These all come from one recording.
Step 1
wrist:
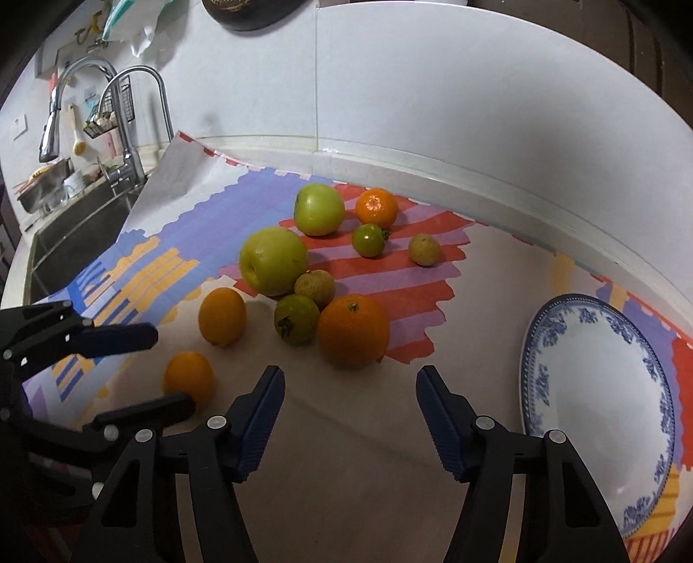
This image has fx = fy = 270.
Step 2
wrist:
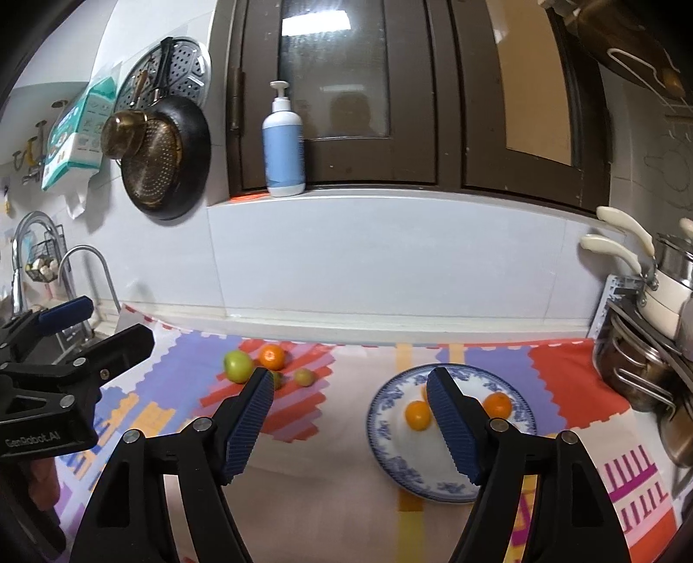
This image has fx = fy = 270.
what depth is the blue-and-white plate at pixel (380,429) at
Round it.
The estimated depth of the blue-and-white plate at pixel (380,429) from the camera is 28 centimeters.
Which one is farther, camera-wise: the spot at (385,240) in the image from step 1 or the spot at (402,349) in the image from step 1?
Looking at the spot at (385,240) in the image from step 1 and the spot at (402,349) in the image from step 1, the one further back is the spot at (385,240) in the image from step 1.
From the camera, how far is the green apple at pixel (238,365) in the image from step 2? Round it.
The image puts the green apple at pixel (238,365) in the image from step 2 at a depth of 35 centimeters.
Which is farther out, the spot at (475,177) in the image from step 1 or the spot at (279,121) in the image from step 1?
Between the spot at (475,177) in the image from step 1 and the spot at (279,121) in the image from step 1, the one lying at greater depth is the spot at (279,121) in the image from step 1.
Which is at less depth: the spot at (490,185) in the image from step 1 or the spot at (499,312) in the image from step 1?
Of the spot at (490,185) in the image from step 1 and the spot at (499,312) in the image from step 1, the one in front from the camera's view is the spot at (499,312) in the image from step 1.
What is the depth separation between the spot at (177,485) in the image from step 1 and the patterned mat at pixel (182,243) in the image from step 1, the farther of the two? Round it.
The additional distance from the camera to the patterned mat at pixel (182,243) in the image from step 1, beyond the spot at (177,485) in the image from step 1, is 15 centimeters.
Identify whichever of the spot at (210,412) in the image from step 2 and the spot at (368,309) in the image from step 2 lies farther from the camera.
Looking at the spot at (210,412) in the image from step 2 and the spot at (368,309) in the image from step 2, the one further back is the spot at (368,309) in the image from step 2.
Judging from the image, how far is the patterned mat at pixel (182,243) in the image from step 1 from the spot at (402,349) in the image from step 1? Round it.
The actual distance between the patterned mat at pixel (182,243) in the image from step 1 and the spot at (402,349) in the image from step 1 is close to 25 centimeters.
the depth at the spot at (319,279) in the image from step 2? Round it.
The spot at (319,279) in the image from step 2 appears at a camera distance of 41 centimeters.
